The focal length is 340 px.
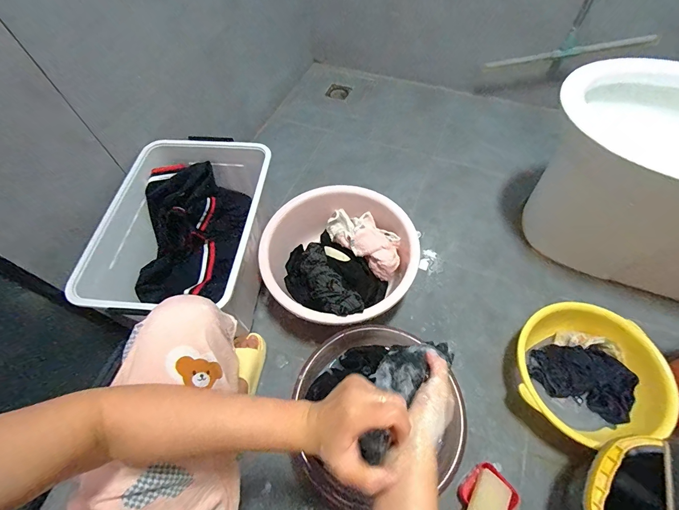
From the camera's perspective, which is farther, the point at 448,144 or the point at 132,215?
the point at 448,144

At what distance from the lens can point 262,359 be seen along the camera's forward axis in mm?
818

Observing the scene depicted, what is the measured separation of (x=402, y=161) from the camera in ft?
4.02

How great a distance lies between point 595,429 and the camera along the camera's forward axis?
2.367 ft

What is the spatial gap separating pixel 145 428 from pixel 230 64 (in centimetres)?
110.1

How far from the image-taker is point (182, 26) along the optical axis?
88.9 cm

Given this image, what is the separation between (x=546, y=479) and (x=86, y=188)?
45.33 inches

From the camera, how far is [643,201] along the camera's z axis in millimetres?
681

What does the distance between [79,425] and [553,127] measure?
4.563 ft

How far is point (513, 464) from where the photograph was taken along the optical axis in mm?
721

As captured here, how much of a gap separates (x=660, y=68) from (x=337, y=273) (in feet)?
2.71

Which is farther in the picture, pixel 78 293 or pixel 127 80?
pixel 127 80

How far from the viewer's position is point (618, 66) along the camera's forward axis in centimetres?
73.0

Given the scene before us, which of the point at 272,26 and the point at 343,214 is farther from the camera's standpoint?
the point at 272,26

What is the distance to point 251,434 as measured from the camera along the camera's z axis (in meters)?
0.35

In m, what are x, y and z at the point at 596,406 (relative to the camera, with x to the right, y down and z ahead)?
(0.565, 0.332, 0.738)

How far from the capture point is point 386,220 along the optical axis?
0.98 metres

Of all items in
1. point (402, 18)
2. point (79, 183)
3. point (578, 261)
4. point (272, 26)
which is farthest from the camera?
point (402, 18)

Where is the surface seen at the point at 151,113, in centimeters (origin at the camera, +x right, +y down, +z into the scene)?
(-54.4, -41.1, 97.4)

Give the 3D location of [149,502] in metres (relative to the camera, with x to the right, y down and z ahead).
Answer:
(-0.217, 0.282, 0.383)

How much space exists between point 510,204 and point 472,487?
0.79 metres

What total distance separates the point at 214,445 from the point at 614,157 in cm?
88.7

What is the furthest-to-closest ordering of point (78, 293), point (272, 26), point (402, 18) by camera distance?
point (402, 18), point (272, 26), point (78, 293)
